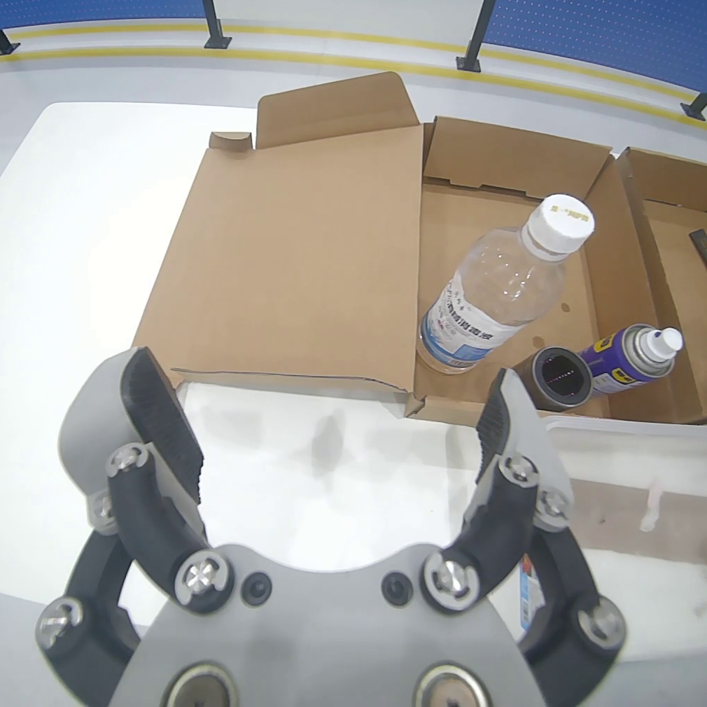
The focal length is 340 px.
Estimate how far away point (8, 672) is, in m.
0.233
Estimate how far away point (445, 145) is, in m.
0.373
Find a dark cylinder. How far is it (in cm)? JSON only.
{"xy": [555, 376], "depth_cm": 27.2}
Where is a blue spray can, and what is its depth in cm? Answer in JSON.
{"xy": [639, 353], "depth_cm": 23.3}
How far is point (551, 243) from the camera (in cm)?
17.0
